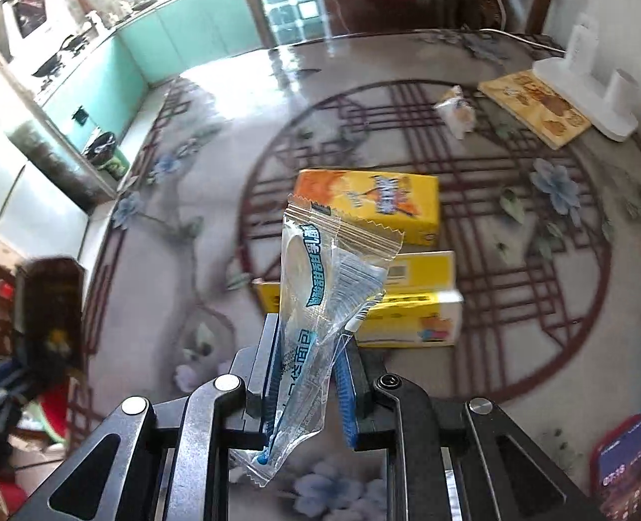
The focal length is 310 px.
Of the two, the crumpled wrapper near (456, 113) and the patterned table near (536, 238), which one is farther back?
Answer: the crumpled wrapper
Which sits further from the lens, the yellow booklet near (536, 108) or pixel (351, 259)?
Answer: the yellow booklet near (536, 108)
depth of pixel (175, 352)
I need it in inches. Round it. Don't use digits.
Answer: eleven inches
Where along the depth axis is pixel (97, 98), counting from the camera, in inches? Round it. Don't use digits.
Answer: sixty-two inches
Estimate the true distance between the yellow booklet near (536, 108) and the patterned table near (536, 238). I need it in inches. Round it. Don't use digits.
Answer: nine inches
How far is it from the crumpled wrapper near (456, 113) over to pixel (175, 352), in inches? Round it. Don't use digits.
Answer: sixteen inches
